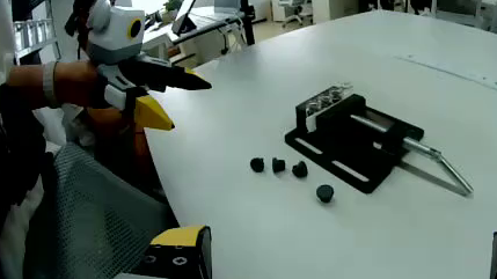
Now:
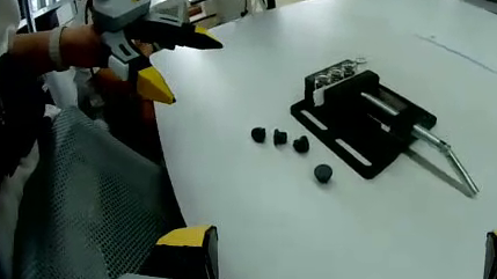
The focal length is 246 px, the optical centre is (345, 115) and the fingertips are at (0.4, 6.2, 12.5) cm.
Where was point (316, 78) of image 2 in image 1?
[307, 106]
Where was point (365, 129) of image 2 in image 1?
[358, 148]
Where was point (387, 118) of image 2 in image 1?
[378, 136]
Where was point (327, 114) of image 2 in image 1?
[320, 138]
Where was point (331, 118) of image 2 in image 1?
[325, 142]
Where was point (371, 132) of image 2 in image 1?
[364, 150]
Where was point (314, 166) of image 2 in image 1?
[316, 187]
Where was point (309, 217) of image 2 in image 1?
[315, 234]
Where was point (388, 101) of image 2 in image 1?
[376, 120]
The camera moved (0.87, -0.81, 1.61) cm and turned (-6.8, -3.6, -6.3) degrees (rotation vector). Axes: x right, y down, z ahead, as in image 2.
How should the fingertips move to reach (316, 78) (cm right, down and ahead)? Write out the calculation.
In image 1: (307, 106)
Lens distortion: small
Corrected for the turn = (307, 106) rotated by (6.8, 3.6, 6.3) degrees = (325, 73)
Parallax in x = 325 - 316 = 9 px, too small to triangulate
Depth by eye ≈ 30.2 cm
Right of the camera = (x - centre x) * depth / focal length = (316 - 345) * 30.2 / 246 = -3.6 cm
Down from the camera = (y - centre y) * depth / focal length = (78 - 115) * 30.2 / 246 = -4.5 cm
Offset = (right, down, depth) - fingertips = (-3.6, -4.5, 30.2) - (0.4, 6.2, 12.5) = (-4.0, -10.7, 17.7) cm
If I closed now, would that point be between the fingertips? no
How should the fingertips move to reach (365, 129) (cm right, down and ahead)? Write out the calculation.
In image 1: (358, 148)
Lens distortion: small
Corrected for the turn = (358, 148) rotated by (6.8, 3.6, 6.3) degrees = (371, 121)
Parallax in y = 121 - 129 = -8 px, too small to triangulate
Depth by eye ≈ 28.9 cm
Right of the camera = (x - centre x) * depth / focal length = (365 - 345) * 28.9 / 246 = 2.3 cm
Down from the camera = (y - centre y) * depth / focal length = (129 - 115) * 28.9 / 246 = 1.6 cm
Offset = (right, down, depth) - fingertips = (2.3, 1.6, 28.9) - (0.4, 6.2, 12.5) = (1.9, -4.6, 16.4) cm
If I closed now, would that point be between the fingertips? no
